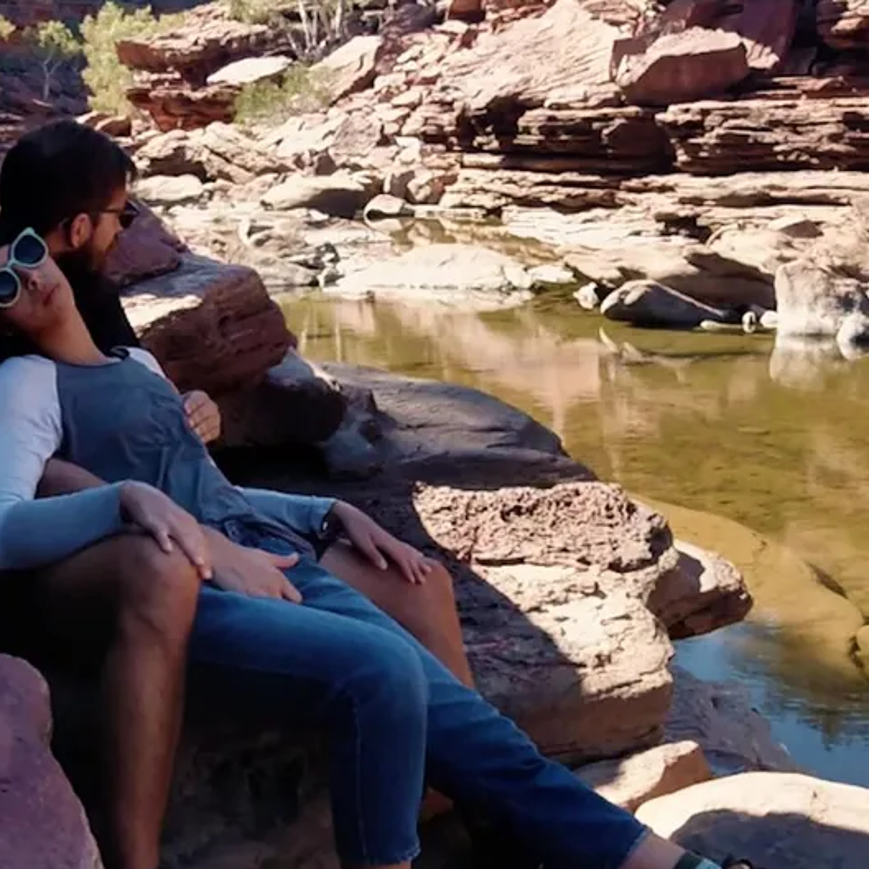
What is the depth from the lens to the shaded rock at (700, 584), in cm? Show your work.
Edges: (647, 600), (753, 600)
Real span across the view: about 31.6 cm
Apparent span = 753 - 647 = 106 px
Focal length: about 1550 px
Distance = focal length * real span / apparent span = 1550 * 31.6 / 106 = 462.1 cm
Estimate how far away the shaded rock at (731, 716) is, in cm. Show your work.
Edges: (673, 689), (799, 772)
Real span across the view: about 40.9 cm
Apparent span = sqrt((799 - 673)^2 + (772 - 689)^2) = 151 px
Distance = focal length * real span / apparent span = 1550 * 40.9 / 151 = 419.8 cm
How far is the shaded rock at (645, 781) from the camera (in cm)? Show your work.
Edges: (596, 791), (708, 760)
Real span across the view: about 24.8 cm
Apparent span = sqrt((708 - 596)^2 + (791 - 760)^2) = 116 px
Distance = focal length * real span / apparent span = 1550 * 24.8 / 116 = 331.4 cm
